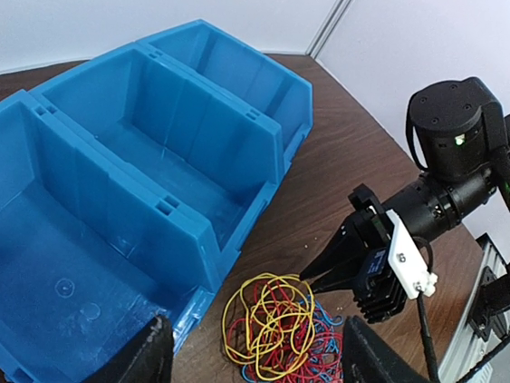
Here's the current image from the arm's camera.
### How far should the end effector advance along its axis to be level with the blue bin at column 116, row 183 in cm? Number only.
11.5

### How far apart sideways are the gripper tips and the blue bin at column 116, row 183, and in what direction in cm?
left: 9.9

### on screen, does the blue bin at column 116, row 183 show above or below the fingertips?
above

